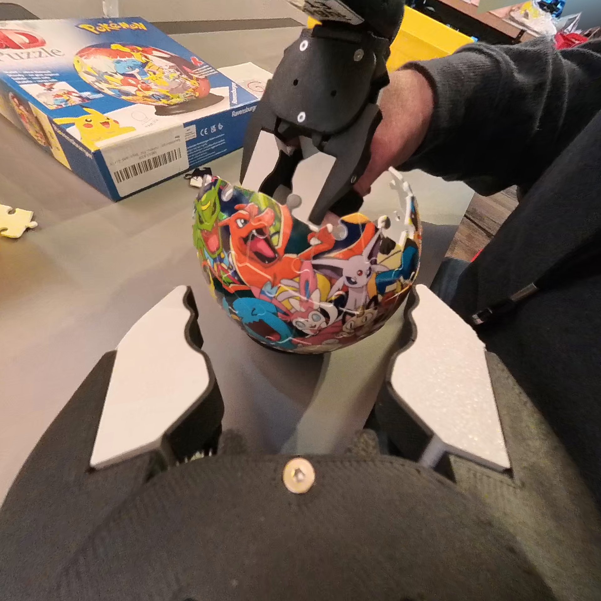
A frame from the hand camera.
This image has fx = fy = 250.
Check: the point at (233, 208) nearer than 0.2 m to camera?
Yes.
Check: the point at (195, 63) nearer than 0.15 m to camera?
No.
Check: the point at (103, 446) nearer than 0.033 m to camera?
No.
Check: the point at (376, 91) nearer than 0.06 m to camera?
No.
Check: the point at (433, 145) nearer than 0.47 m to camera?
Yes.
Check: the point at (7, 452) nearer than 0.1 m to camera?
No.
